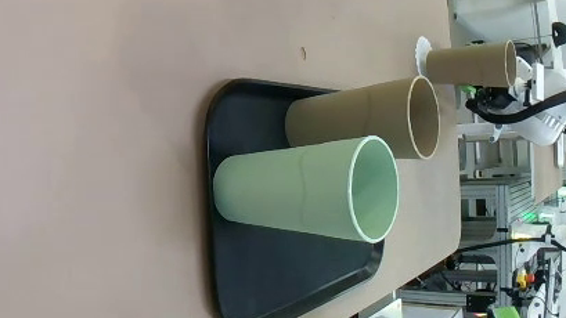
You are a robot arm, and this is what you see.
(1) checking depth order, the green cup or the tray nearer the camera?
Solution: green cup
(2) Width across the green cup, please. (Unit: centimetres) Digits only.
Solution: 7.1
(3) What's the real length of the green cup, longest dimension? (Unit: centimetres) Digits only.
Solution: 16.9
